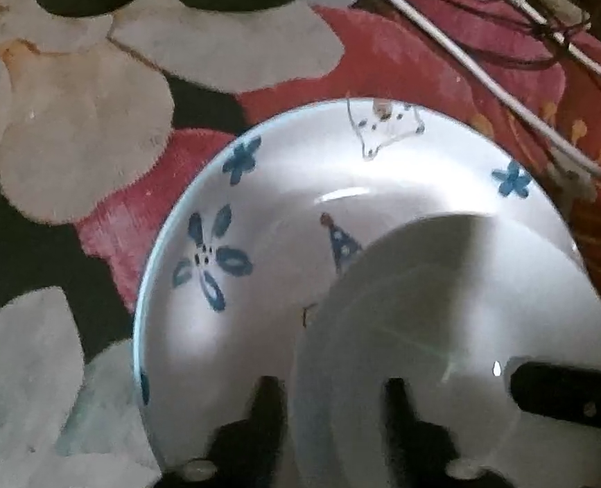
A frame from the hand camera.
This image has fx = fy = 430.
Q: Please report the distance between the lens and pixel column 106, row 324.
(A) 9.5cm
(B) 17.3cm
A: (B)
Q: Find the distance between pixel column 220, row 189 and the camera.
(A) 7.6cm
(B) 4.2cm
(C) 13.7cm
A: (C)
Q: Which is closest to the camera between pixel column 541, row 331 and pixel column 17, row 152?
(A) pixel column 541, row 331
(B) pixel column 17, row 152
A: (A)
Q: Give me the range from the camera to pixel column 232, row 386.
(A) 3.2cm
(B) 6.6cm
(C) 13.6cm
(D) 1.6cm
A: (C)
Q: Let me know the depth of pixel column 100, row 451.
(A) 32.5cm
(B) 15.4cm
A: (B)
Q: What's the camera depth reading for pixel column 443, row 194?
(A) 12.7cm
(B) 9.0cm
(C) 17.9cm
(D) 6.4cm
A: (C)
